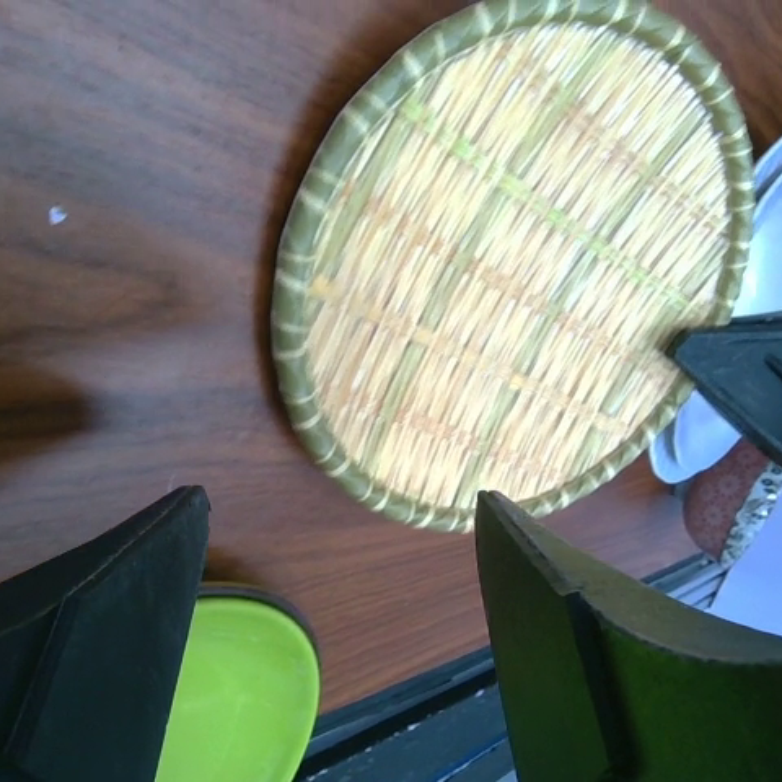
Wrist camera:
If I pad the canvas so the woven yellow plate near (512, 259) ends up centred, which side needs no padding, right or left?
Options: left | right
left
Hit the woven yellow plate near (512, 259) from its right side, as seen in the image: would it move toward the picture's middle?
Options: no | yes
yes
